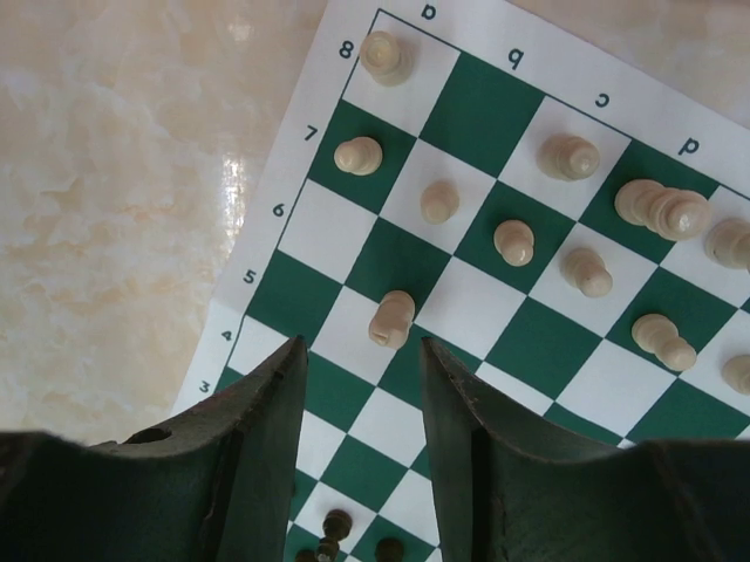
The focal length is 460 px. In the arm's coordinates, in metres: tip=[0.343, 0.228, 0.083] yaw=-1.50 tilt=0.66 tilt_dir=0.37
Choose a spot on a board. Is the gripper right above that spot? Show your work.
Board: at (332, 239)
Spot straight below the gripper: (385, 313)
Error right in the picture ≈ -0.030 m
Error up in the picture ≈ 0.025 m
Picture right, in the arm's axes = (cos(yaw), sin(yaw)) = (cos(-1.50), sin(-1.50)) = (0.071, -0.997)
Picture up, in the arm's axes = (-sin(yaw), cos(yaw)) = (0.997, 0.071)
Move = error right × picture right + error up × picture up = -0.030 × (0.071, -0.997) + 0.025 × (0.997, 0.071) = (0.023, 0.032) m
New position = tip + move = (0.343, 0.228) + (0.023, 0.032) = (0.366, 0.260) m
Distance to move = √(0.023² + 0.032²) = 0.039 m
Lined up (within 0.02 m)? 0.039 ≥ 0.02, so no
